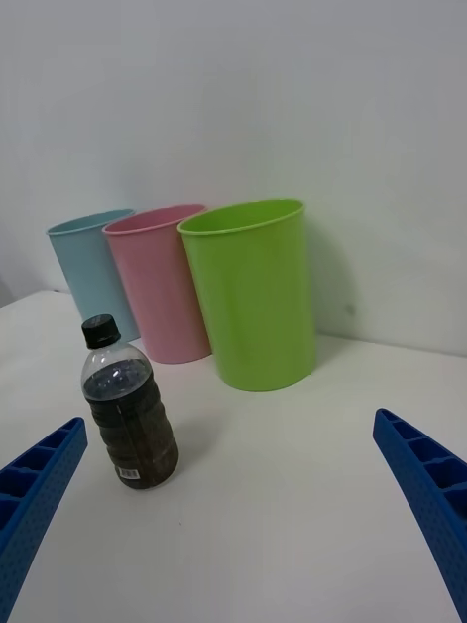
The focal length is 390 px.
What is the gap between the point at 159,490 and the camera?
39.9 centimetres

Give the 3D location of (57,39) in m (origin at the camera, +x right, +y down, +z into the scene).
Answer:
(-0.314, -0.485, 0.684)

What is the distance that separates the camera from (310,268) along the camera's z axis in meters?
0.592

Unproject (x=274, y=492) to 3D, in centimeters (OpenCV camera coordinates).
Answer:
(3.9, 17.4, 37.2)

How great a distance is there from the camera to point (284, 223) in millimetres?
436

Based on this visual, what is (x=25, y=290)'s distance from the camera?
48.44 inches

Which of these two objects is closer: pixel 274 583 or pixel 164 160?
pixel 274 583

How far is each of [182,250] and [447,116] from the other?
13.85 inches

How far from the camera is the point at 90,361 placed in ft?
1.186

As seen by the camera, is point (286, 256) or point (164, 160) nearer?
point (286, 256)

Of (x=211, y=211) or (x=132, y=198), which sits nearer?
(x=211, y=211)

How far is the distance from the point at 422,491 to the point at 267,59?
0.537m

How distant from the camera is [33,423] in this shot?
0.545 m

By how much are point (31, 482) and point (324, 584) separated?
0.890ft

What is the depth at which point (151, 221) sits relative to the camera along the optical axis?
2.211 feet

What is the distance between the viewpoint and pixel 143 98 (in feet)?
2.073

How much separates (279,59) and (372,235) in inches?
9.91

